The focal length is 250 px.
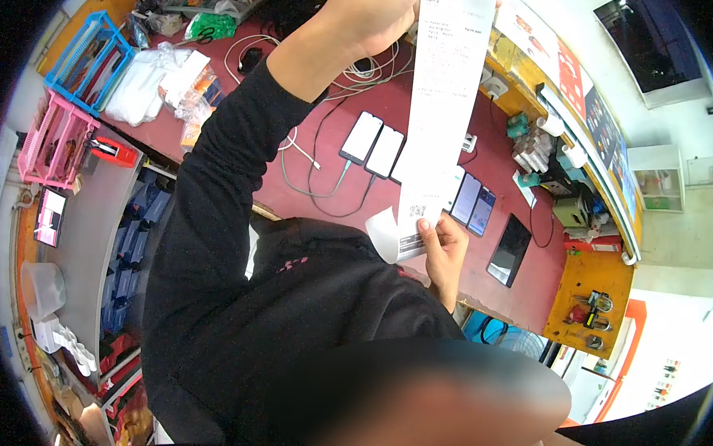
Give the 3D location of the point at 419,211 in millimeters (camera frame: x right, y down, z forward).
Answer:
(79, -15, 304)

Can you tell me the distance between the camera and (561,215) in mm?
857

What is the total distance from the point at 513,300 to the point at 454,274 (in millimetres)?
760

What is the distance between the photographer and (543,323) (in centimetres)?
86.1

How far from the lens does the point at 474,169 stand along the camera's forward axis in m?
0.78

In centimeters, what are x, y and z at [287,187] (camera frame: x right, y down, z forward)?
(-18.8, -9.7, 65.5)

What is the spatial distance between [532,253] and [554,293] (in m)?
0.29

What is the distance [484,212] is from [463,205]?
0.10 meters

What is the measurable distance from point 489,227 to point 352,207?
1.654 ft

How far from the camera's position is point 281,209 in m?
0.65

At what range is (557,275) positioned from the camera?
2.910ft

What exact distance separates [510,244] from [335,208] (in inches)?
27.21

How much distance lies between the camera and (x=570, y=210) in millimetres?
801

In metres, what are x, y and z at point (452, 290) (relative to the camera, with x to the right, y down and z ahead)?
(0.138, 0.097, 0.328)

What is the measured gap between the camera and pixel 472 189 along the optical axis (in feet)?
2.54

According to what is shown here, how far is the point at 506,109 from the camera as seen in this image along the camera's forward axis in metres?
0.81

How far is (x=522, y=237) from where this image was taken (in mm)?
840
